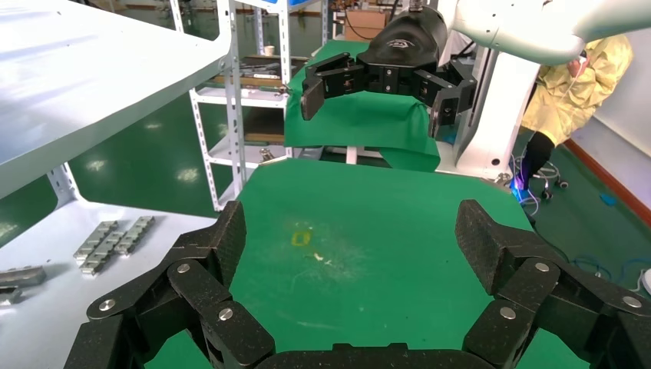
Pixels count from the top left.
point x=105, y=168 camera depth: 219.1 centimeters
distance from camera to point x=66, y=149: 31.2 centimeters
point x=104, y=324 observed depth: 8.4 centimeters
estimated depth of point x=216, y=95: 152.6 centimeters
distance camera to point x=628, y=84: 233.5 centimeters
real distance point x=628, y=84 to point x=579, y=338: 313.4 centimeters
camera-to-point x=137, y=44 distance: 45.2 centimeters
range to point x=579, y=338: 9.8 centimeters
